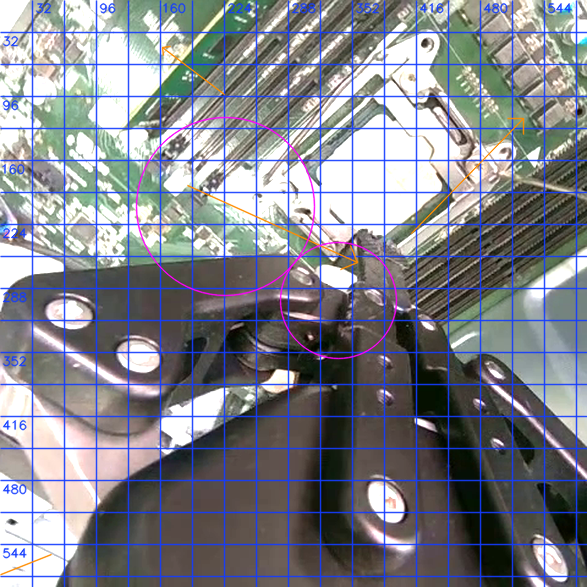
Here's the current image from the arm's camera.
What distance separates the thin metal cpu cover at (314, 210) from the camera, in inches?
around 8.4 inches

